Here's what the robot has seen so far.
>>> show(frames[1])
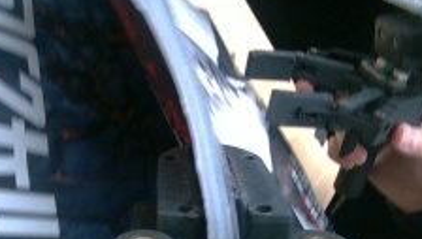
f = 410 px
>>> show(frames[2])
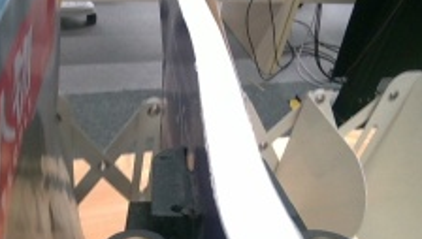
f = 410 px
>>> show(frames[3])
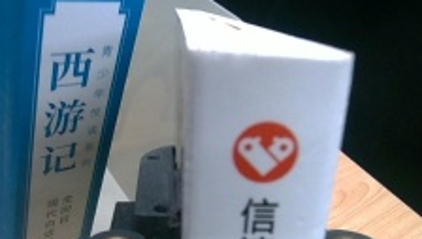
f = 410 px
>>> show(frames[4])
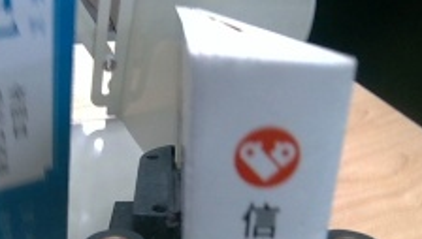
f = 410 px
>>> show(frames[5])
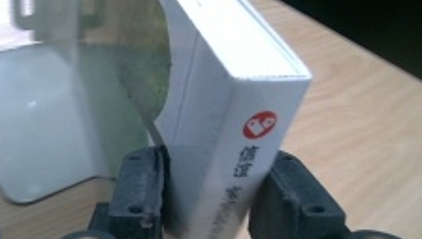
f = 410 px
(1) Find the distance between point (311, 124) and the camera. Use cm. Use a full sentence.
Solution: Point (311, 124) appears at a camera distance of 30.4 centimeters.
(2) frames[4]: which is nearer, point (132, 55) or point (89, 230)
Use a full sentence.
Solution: In the depth comparison of point (132, 55) and point (89, 230), the closer one is point (89, 230).
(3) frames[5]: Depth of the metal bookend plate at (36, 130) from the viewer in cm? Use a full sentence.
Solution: The range from the camera to the metal bookend plate at (36, 130) is 22.3 centimeters.
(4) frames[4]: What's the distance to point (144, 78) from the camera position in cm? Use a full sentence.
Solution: Point (144, 78) sits 27.0 centimeters from the camera.
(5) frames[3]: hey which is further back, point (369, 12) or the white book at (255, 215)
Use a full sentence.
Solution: Between the white book at (255, 215) and point (369, 12), the one that lies farther from the camera is point (369, 12).
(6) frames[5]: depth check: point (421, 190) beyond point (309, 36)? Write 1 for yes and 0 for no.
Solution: 0
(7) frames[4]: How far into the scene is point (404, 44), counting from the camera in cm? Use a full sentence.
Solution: The distance from the camera to point (404, 44) is 105.4 centimeters.
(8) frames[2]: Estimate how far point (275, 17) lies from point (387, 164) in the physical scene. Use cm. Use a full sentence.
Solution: In the real scene, point (387, 164) and point (275, 17) are separated by 143.2 centimeters, point to point.
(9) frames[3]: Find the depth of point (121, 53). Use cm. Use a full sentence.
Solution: The estimated depth of point (121, 53) from the camera is 9.9 centimeters.
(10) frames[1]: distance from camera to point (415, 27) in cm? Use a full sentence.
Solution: The range from the camera to point (415, 27) is 30.5 centimeters.
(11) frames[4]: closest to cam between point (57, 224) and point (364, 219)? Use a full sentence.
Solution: Of the two, point (57, 224) and point (364, 219), the one nearest the camera is point (57, 224).
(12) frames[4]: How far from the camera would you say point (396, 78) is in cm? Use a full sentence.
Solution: The z-distance from the camera to point (396, 78) is 106.5 centimeters.
